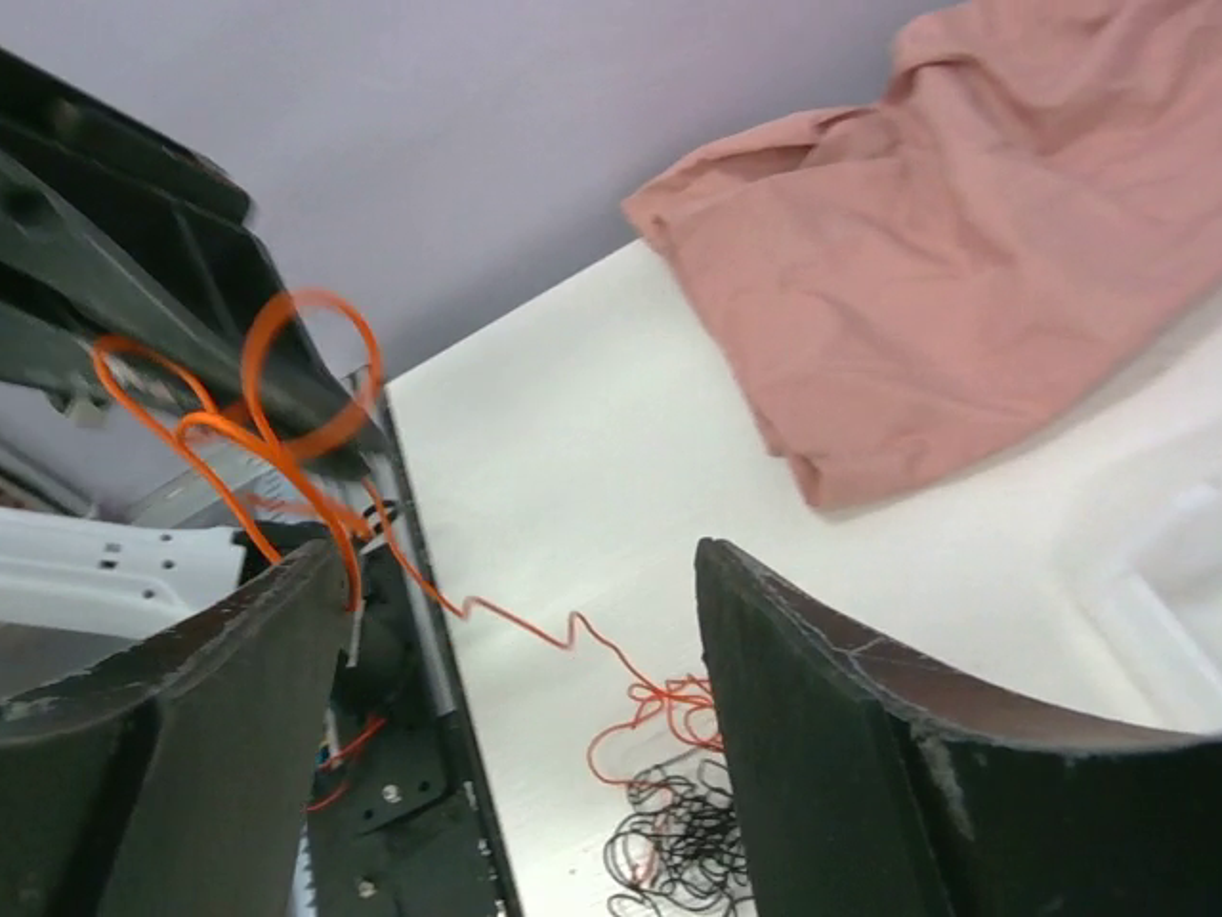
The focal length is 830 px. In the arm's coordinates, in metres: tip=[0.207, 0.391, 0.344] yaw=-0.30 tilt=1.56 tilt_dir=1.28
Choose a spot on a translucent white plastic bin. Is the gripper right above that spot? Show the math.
Translucent white plastic bin: at (1200, 535)
Where the gripper would land: (807, 897)
Offset right in the image ≈ 0.202 m
Offset up in the image ≈ 0.119 m
Image right, in the arm's axes = (cos(yaw), sin(yaw)) = (cos(-0.30), sin(-0.30)) = (0.955, -0.296)
Image up, in the arm's axes = (-sin(yaw), cos(yaw)) = (0.296, 0.955)
Move = offset right × image right + offset up × image up = 0.202 × (0.955, -0.296) + 0.119 × (0.296, 0.955) = (0.228, 0.054) m
Goal = tip + move = (0.207, 0.391) + (0.228, 0.054) = (0.435, 0.445) m
Length of the move = √(0.228² + 0.054²) = 0.234 m
Lined up (within 0.02 m)? 0.234 ≥ 0.02, so no
